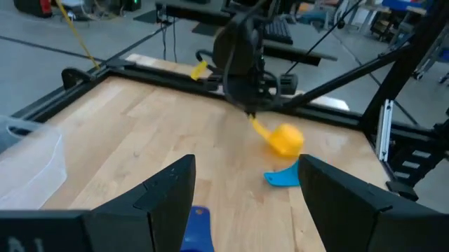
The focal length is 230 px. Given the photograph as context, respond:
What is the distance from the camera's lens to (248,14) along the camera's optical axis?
12.68 inches

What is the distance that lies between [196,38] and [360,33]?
4475 millimetres

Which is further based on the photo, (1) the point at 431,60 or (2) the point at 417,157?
(1) the point at 431,60

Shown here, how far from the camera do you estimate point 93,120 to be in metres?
0.480

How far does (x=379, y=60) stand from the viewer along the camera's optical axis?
52.5cm

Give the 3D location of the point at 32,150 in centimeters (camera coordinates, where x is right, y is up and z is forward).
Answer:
(-31.4, -3.7, 36.4)

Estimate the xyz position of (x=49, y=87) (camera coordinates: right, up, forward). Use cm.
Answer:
(-158.0, 36.8, 200.7)

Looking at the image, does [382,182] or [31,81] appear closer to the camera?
[382,182]

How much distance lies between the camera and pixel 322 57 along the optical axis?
947mm

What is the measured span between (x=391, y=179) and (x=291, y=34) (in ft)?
2.771

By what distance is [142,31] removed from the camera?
3.620 m

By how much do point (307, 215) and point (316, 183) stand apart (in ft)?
1.099

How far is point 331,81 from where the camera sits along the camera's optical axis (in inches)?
22.74

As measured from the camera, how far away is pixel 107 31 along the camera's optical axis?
3.346m

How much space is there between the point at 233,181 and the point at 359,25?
6736 millimetres

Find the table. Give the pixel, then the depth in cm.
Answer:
(140, 150), 43.6 cm

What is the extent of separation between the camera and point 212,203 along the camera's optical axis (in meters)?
0.370

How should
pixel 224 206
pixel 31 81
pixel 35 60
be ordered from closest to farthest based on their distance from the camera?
pixel 224 206 < pixel 31 81 < pixel 35 60
